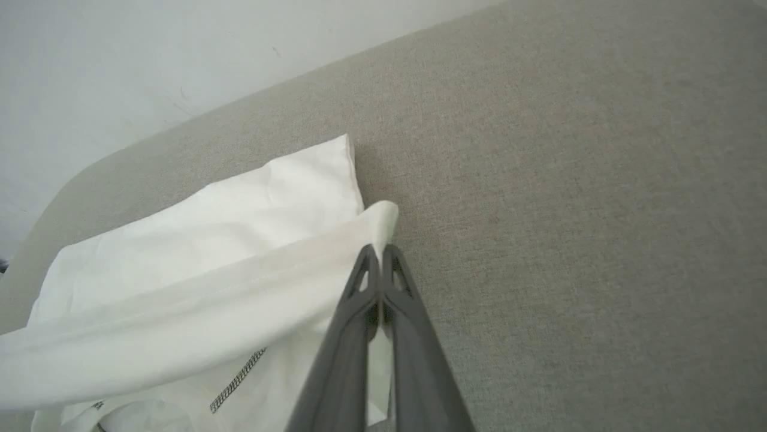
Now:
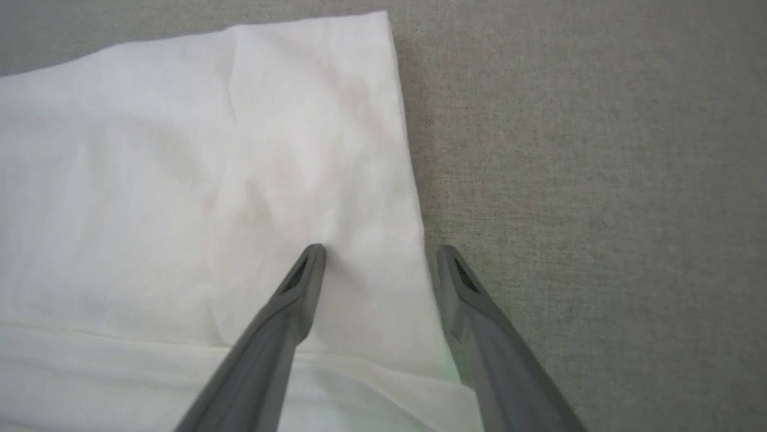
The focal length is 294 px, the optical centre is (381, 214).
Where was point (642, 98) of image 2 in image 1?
[514, 138]
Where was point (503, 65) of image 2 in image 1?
[424, 144]
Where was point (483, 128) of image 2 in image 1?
[416, 183]
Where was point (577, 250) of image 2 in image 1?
[483, 239]
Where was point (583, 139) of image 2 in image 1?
[478, 173]
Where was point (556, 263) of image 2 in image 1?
[471, 249]
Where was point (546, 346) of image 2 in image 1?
[474, 300]
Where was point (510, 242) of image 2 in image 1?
[442, 244]
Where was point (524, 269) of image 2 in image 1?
[452, 258]
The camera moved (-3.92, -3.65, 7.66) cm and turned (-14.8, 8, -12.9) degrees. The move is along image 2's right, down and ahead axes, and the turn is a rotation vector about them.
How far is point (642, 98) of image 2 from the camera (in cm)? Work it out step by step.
In image 1: (514, 138)
Lens distortion: too large to triangulate
Depth by eye ≈ 13.5 cm
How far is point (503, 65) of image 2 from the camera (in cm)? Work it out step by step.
In image 1: (424, 144)
Lens distortion: small
Corrected for the turn = (424, 144) rotated by (14.8, -8, 12.9) degrees = (410, 67)
Shift in x = 410 - 503 = -93 px
Pixels from centre = 410 - 381 = 29 px
Depth = (focal length · move right - pixels from centre · move ahead) / shift = (294 · (-3.92) - 29 · 7.66) / (-93) = (-1152.48 - 222.14) / (-93) = -1374.62 / (-93) = 14.8 cm
